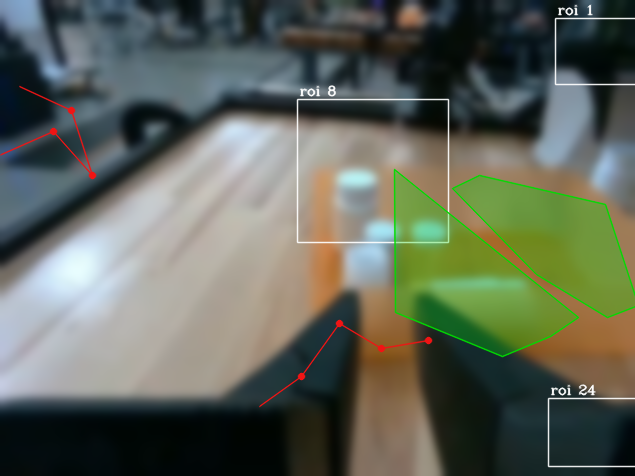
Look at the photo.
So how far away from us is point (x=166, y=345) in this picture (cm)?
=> 30.9 cm from the camera.
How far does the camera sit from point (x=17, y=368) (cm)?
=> Roughly 29.4 cm.
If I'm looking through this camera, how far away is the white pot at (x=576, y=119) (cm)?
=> Roughly 49.8 cm.
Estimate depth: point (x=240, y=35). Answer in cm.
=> 463.8 cm or so.
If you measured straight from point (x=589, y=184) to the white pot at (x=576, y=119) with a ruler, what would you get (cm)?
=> Around 17.6 cm.
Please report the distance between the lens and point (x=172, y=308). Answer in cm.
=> Its depth is about 34.2 cm.
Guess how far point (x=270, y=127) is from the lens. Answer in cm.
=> Roughly 71.8 cm.
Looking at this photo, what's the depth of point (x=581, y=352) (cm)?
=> Depth: 28.8 cm.
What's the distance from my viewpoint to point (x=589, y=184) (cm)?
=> I'd estimate 36.8 cm.
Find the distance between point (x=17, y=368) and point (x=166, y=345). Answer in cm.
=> It's about 9.2 cm.
